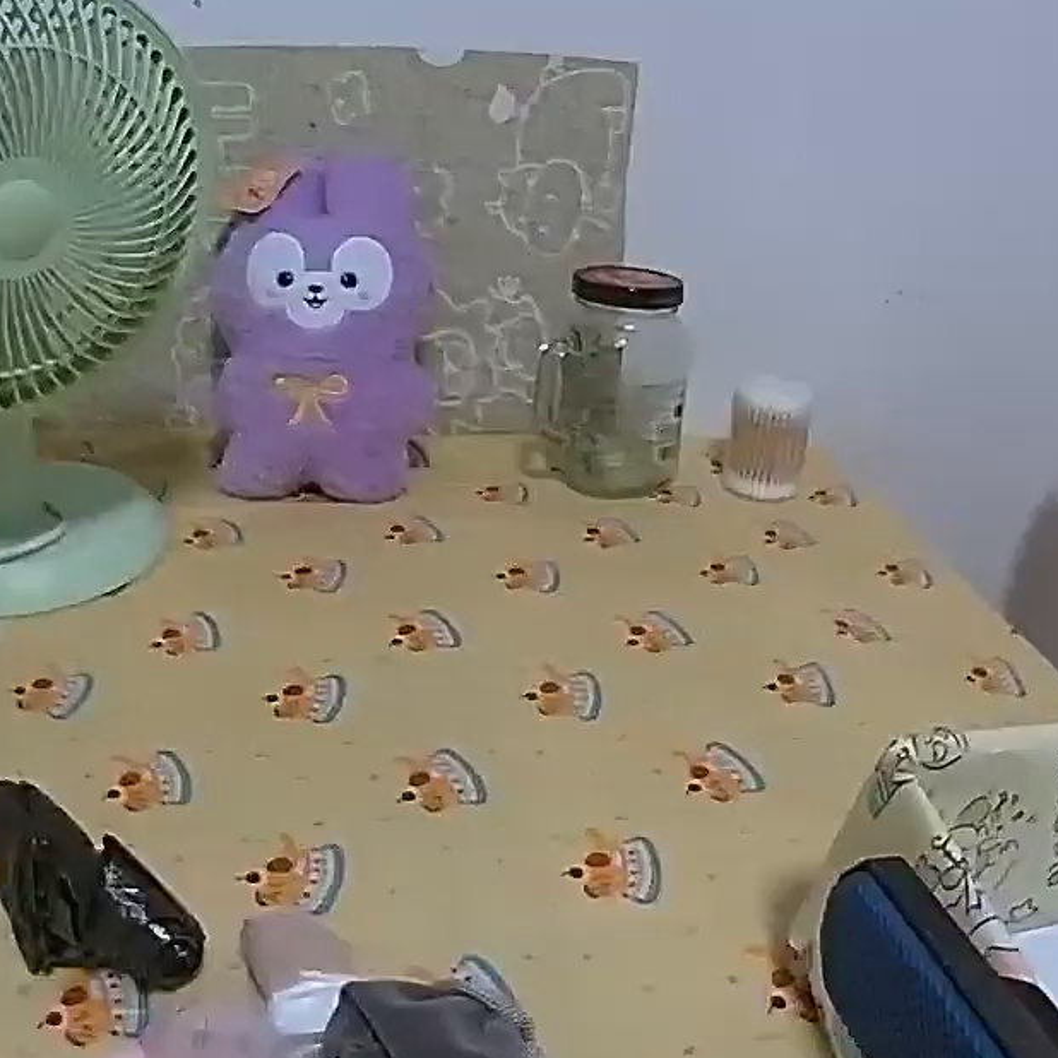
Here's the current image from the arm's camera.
Which image half, right or left, should the arm drop a lid in so it shares a side with the purple plush rabbit?
=> left
Turning the image 90 degrees counterclockwise, in which half would the purple plush rabbit land, bottom or top?
=> bottom
If the arm's fingers were set just wide enough for the purple plush rabbit, would they be too narrow for the black plastic bag located at (77,901)?
=> no
If the purple plush rabbit and the black plastic bag located at (77,901) were each laid flat in a case, which would need the longer case, the black plastic bag located at (77,901) or the purple plush rabbit?
=> the purple plush rabbit
